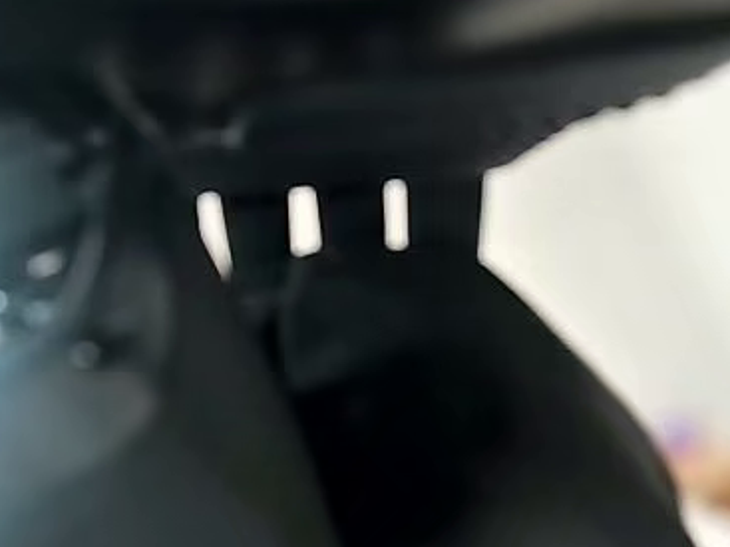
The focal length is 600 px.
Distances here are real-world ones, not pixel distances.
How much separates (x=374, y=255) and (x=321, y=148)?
3.8 centimetres

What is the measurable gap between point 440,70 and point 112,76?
0.035 meters

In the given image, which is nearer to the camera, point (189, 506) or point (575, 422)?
point (189, 506)

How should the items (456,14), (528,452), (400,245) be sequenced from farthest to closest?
1. (400,245)
2. (528,452)
3. (456,14)

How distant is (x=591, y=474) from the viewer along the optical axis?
0.085 meters

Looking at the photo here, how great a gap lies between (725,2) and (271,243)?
0.098 meters

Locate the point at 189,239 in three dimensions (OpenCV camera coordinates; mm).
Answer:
(-20, -4, 66)

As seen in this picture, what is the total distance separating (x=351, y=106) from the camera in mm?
69

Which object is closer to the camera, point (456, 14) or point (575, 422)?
point (456, 14)

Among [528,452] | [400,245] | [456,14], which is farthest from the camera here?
[400,245]

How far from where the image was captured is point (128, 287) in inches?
2.37

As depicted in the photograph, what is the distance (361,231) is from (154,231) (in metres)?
0.066

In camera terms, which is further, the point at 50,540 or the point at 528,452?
the point at 528,452

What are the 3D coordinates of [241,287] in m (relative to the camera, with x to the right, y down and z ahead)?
(-0.027, 0.003, 0.131)

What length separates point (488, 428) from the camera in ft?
0.286

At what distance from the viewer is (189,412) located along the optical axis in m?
0.064

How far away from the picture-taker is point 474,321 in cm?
10.1

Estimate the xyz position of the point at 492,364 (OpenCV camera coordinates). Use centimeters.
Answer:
(1.9, 1.4, 9.4)

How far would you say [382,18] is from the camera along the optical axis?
0.059 metres

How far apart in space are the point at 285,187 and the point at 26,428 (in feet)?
0.197

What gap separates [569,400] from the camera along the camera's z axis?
9.1cm

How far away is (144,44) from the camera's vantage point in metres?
0.059
